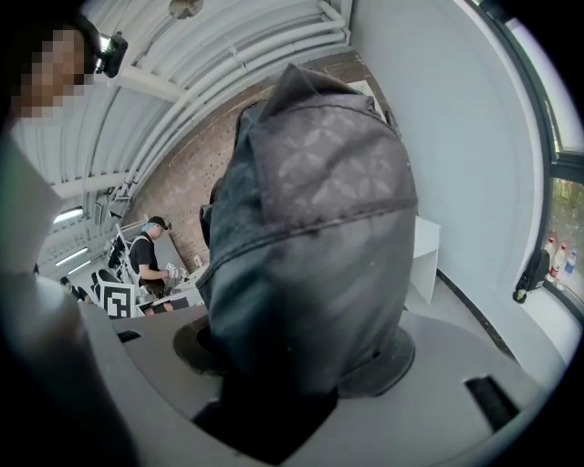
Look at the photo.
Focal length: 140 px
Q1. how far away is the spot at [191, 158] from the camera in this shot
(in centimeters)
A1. Around 140.7 centimeters.

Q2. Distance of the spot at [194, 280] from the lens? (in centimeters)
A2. Around 139.4 centimeters.

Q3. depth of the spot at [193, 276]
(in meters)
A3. Around 1.545 meters.

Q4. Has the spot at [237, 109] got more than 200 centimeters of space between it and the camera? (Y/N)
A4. N.

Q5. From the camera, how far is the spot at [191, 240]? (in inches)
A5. Around 71.4 inches.

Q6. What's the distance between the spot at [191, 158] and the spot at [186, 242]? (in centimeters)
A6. Around 124.4 centimeters.

